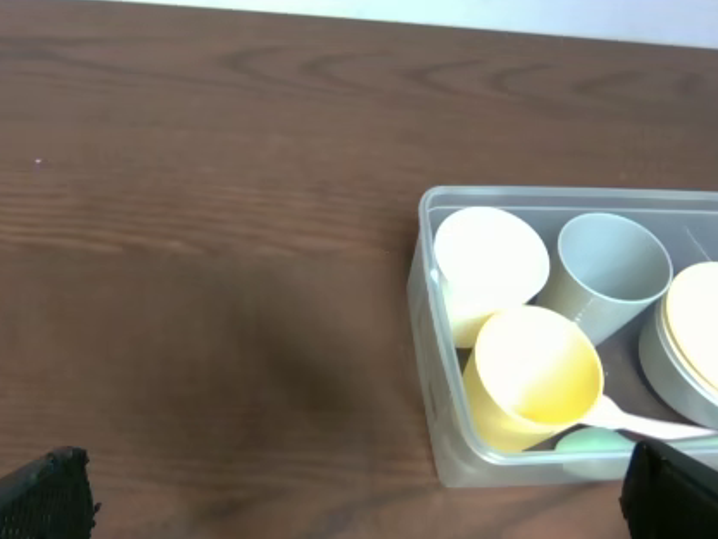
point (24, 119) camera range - 496 millimeters.
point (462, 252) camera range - 371 millimeters.
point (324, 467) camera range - 358 millimeters.
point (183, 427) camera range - 360 millimeters.
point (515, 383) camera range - 340 millimeters.
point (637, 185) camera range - 558 millimeters.
